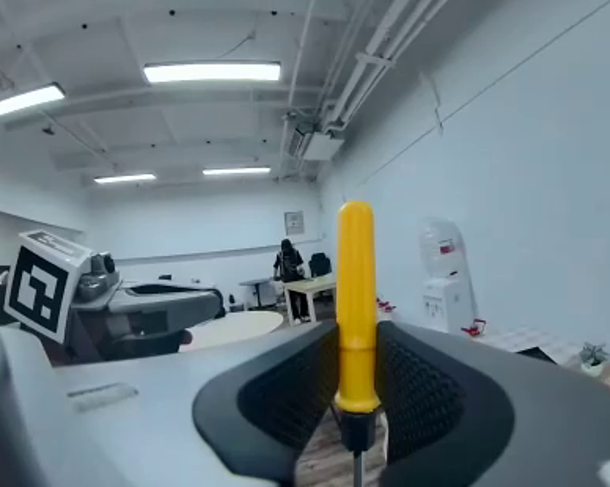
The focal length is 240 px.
Q: 10 ft — is the point at (440,80) closer than that to the camera? True or false?
A: True
Q: How far off is the point at (236,151) from whoever took this picture? Use feet. A rough figure will do.
A: 14 ft
Q: Is the point at (451,278) out past 9 ft from the camera? True or false?
A: False
